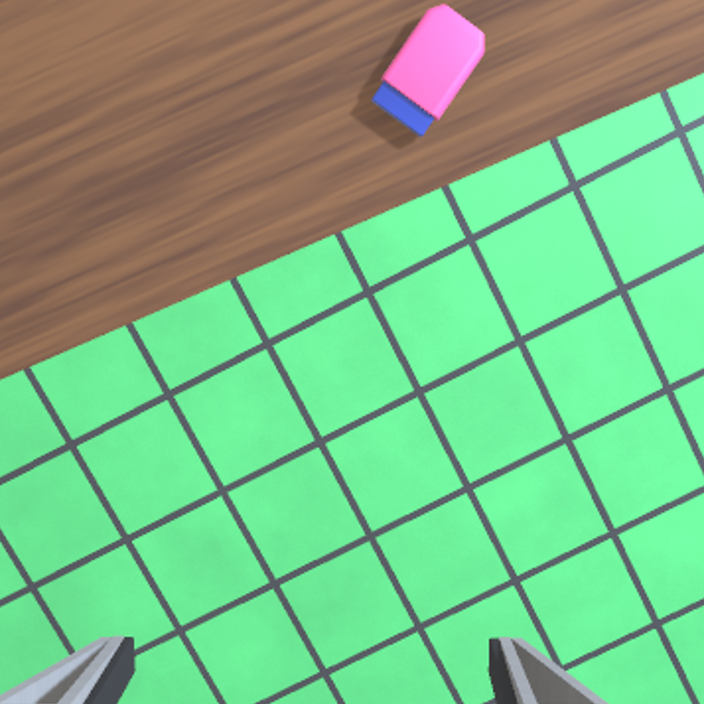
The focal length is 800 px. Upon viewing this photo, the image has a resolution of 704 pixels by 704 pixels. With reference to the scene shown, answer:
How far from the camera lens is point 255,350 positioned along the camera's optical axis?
1.260 feet

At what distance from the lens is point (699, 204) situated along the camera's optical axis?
0.373m

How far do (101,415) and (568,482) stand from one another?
230 millimetres

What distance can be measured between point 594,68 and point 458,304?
0.404 ft

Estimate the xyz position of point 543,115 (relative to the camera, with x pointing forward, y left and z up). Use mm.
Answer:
(369, -88, 108)

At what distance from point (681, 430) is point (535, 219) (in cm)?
12.6

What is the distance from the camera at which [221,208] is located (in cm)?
37.5

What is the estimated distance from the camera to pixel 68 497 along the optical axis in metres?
0.394

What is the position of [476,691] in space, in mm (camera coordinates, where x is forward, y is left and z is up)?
(404, -64, -174)

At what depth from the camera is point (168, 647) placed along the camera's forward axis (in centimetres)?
40.3

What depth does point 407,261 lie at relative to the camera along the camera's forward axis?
1.240 feet

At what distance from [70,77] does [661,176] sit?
0.275 meters

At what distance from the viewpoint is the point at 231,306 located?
382 mm

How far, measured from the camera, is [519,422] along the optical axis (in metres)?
0.387
